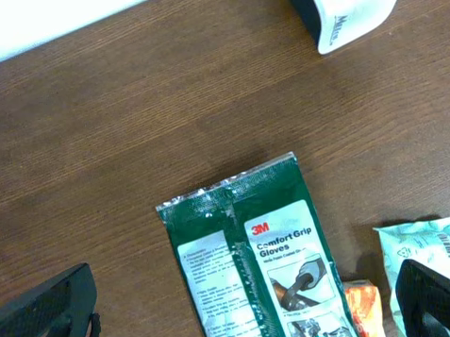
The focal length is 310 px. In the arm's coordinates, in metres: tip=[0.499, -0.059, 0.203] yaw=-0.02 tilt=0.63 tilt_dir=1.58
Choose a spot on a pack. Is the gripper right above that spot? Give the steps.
Pack: pixel (257, 262)
Going straight down, the gripper lands at: (250, 242)
Gap right in the image ≈ 0.005 m
Gap up in the image ≈ -0.017 m
Image right, in the arm's axes = (cos(yaw), sin(yaw)) = (cos(-0.02), sin(-0.02)) = (1.000, -0.020)
Image up, in the arm's axes = (-sin(yaw), cos(yaw)) = (0.020, 1.000)
Move = gap right · image right + gap up · image up = 0.005 · (1.000, -0.020) + (-0.017) · (0.020, 1.000) = (0.005, -0.017) m
Target = tip + move = (0.499, -0.059) + (0.005, -0.017) = (0.504, -0.076) m
Length of the move = √(0.005² + (-0.017)²) = 0.018 m
Lined up (within 0.02 m)? 0.018 < 0.02, so yes
